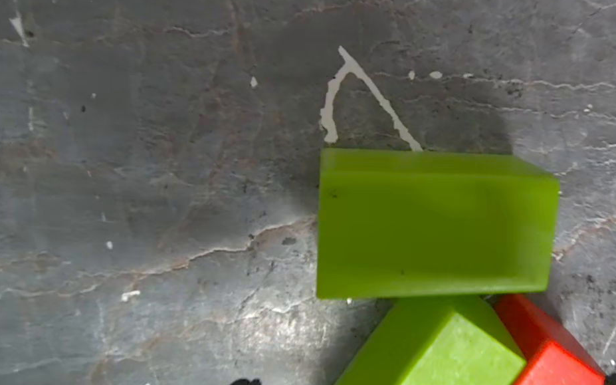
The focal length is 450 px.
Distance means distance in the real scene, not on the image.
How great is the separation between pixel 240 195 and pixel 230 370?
0.168 ft

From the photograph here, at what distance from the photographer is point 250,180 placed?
134 mm

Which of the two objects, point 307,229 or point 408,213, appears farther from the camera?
point 307,229

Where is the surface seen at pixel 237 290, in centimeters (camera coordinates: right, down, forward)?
(-1.8, 2.6, 14.3)

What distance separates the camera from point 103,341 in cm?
14.7

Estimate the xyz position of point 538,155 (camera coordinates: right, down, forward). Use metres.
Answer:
(0.073, -0.011, 0.129)

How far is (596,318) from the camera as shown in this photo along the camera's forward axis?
0.142 meters

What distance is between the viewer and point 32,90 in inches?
5.14

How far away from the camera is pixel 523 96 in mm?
124

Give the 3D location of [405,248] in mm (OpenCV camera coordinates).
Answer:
(23, 12, 106)

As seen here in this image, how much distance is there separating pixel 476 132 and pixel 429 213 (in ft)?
0.130

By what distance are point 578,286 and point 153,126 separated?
140 millimetres

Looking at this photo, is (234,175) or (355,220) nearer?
(355,220)

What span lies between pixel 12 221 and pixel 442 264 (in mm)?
110

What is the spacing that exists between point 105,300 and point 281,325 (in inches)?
1.85

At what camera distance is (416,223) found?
104mm

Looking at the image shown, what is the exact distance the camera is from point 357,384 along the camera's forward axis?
0.437ft

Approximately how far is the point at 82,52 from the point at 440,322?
4.29 inches

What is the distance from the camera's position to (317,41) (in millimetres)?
124

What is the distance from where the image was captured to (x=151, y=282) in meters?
0.143

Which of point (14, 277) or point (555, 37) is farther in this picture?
point (14, 277)
